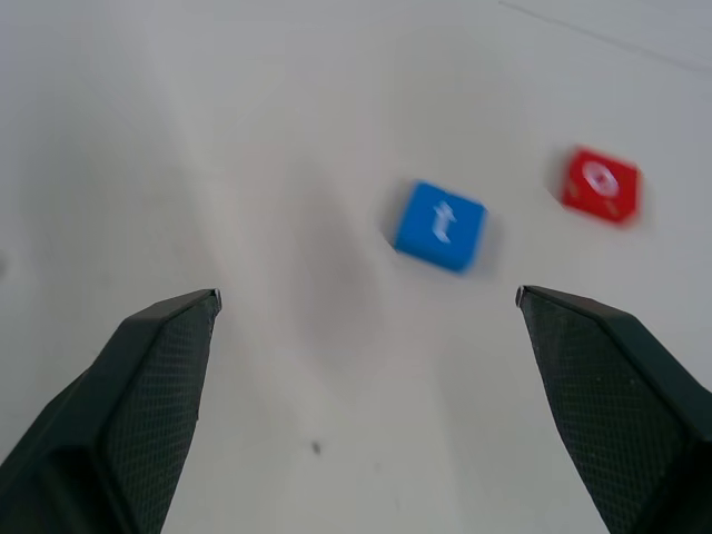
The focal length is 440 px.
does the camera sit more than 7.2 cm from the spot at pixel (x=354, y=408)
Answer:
yep
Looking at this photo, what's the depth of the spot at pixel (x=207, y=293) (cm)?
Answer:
Around 9.8 cm.
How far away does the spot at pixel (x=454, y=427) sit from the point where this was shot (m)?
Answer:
Close to 0.141 m.
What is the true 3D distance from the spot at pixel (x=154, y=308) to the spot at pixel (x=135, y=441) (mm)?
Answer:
About 27 mm.
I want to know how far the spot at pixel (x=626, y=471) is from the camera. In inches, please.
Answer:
Its depth is about 2.6 in.
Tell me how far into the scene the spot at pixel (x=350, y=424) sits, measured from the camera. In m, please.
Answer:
It's roughly 0.140 m from the lens.
